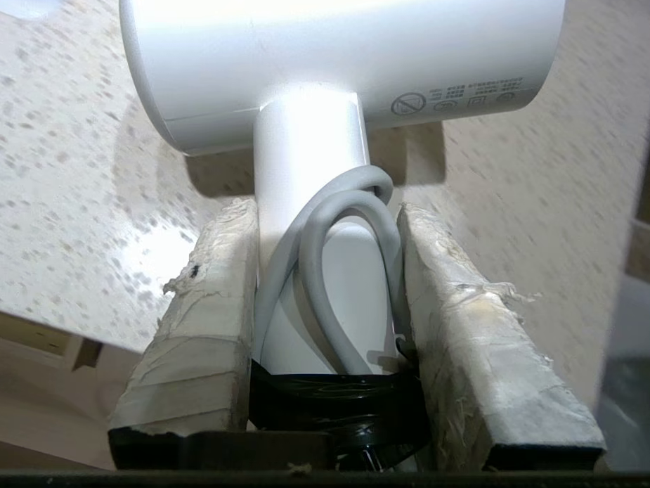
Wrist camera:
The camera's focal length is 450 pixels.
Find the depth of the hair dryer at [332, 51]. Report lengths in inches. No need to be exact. 5 inches or so.
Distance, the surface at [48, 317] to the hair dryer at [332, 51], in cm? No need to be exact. Somewhere around 16 centimetres.
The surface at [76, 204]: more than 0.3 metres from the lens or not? No.
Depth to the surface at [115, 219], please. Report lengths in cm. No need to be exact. I'd estimate 20 centimetres.
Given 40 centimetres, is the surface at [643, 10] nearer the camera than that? Yes.
